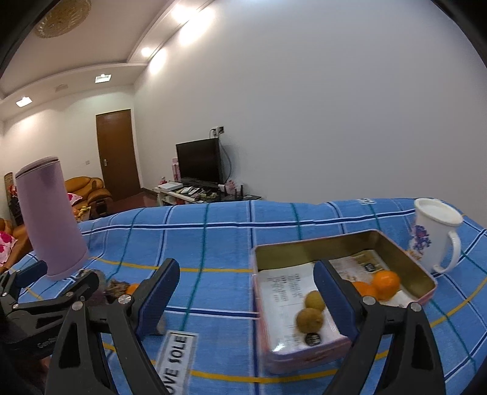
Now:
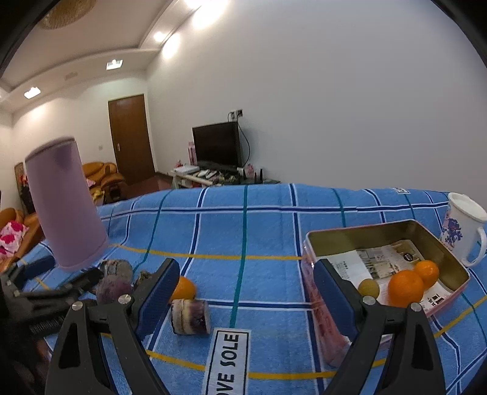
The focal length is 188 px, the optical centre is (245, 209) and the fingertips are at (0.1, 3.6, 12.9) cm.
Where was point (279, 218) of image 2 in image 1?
[235, 233]
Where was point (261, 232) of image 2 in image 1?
[218, 247]
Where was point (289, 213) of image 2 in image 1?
[245, 229]
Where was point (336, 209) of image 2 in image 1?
[292, 223]
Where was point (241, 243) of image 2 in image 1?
[200, 257]
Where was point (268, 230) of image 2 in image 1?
[225, 245]
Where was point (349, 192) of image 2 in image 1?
[308, 206]
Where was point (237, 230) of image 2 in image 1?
[197, 245]
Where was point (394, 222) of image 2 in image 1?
[355, 233]
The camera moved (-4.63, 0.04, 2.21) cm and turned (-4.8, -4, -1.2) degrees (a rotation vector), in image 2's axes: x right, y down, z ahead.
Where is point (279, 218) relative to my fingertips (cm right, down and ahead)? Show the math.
Match in image 1: (235, 233)
Lens distortion: small
With the camera's turn undone = (235, 233) rotated by (4.8, 4, 1.2) degrees = (248, 217)
Disparity in x = 248 - 279 = -31 px
Pixels from centre = 248 - 245 = 3 px
Depth = (focal length * move right - pixels from centre * move ahead) / disparity = (188 * (-4.63) - 3 * 2.21) / (-31) = (-870.44 - 6.63) / (-31) = -877.07 / (-31) = 28.3 cm
Right of the camera = (x - centre x) * depth / focal length = (279 - 245) * 28.3 / 188 = 5.1 cm
Down from the camera = (y - centre y) * depth / focal length = (218 - 209) * 28.3 / 188 = 1.4 cm
Offset = (right, down, depth) - fingertips = (5.1, 1.4, 28.3) - (0.1, 3.6, 12.9) = (5.0, -2.2, 15.4) cm
Is that point where the fingertips would close? no
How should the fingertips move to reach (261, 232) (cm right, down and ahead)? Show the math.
Match in image 1: (218, 247)
Lens distortion: small
With the camera's turn undone = (218, 247) rotated by (4.8, 4, 1.2) degrees = (231, 230)
Disparity in x = 231 - 261 = -30 px
Pixels from centre = 231 - 245 = -14 px
Depth = (focal length * move right - pixels from centre * move ahead) / disparity = (188 * (-4.63) - (-14) * 2.21) / (-30) = (-870.44 - (-30.94)) / (-30) = -839.5 / (-30) = 28.0 cm
Right of the camera = (x - centre x) * depth / focal length = (261 - 245) * 28.0 / 188 = 2.4 cm
Down from the camera = (y - centre y) * depth / focal length = (232 - 209) * 28.0 / 188 = 3.4 cm
Offset = (right, down, depth) - fingertips = (2.4, 3.4, 28.0) - (0.1, 3.6, 12.9) = (2.3, -0.2, 15.1) cm
Is that point where the fingertips would close? no
